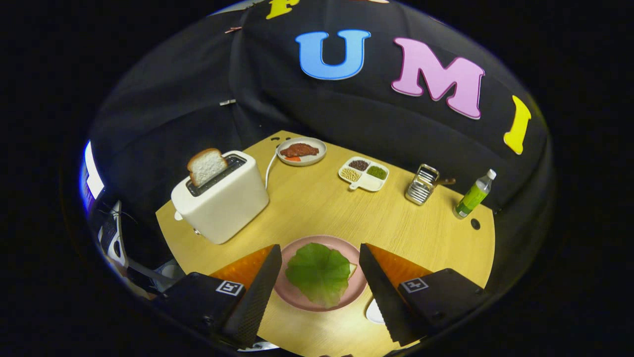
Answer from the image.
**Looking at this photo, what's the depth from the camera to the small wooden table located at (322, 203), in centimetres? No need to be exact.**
The small wooden table located at (322, 203) sits about 46 cm away.

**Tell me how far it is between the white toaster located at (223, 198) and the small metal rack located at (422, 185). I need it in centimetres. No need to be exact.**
About 53 cm apart.

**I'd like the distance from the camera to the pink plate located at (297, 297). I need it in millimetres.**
The depth is 245 mm.

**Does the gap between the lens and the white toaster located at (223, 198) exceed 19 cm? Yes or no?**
Yes

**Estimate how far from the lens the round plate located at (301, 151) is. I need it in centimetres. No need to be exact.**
The depth is 63 cm.

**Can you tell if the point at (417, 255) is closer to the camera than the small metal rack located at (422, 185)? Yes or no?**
Yes

